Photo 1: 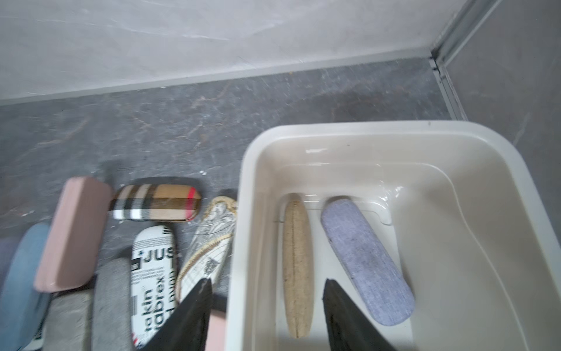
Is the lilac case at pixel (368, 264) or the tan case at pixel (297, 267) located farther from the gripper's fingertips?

The lilac case.

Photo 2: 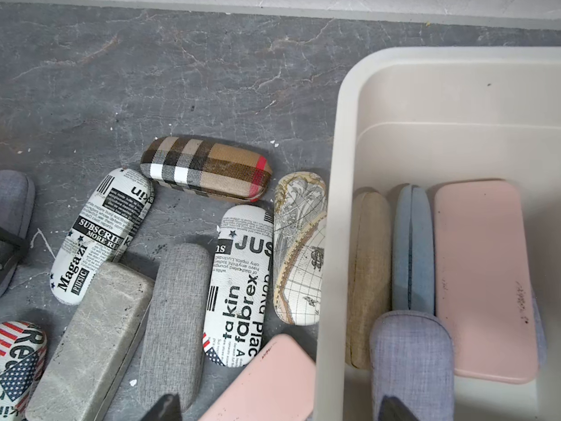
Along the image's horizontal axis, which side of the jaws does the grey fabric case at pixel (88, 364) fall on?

Left.

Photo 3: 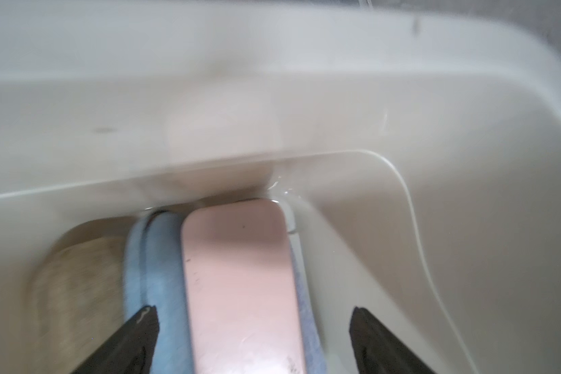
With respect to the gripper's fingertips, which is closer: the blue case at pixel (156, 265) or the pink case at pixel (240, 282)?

The pink case.

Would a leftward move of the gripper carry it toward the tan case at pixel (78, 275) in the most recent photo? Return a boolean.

True

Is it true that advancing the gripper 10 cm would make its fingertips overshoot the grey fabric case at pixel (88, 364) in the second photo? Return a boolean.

False

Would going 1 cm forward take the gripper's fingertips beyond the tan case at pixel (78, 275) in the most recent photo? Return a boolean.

False

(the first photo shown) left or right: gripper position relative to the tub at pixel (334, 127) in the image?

Left.

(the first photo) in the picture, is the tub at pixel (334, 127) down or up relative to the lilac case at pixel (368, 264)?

Up.

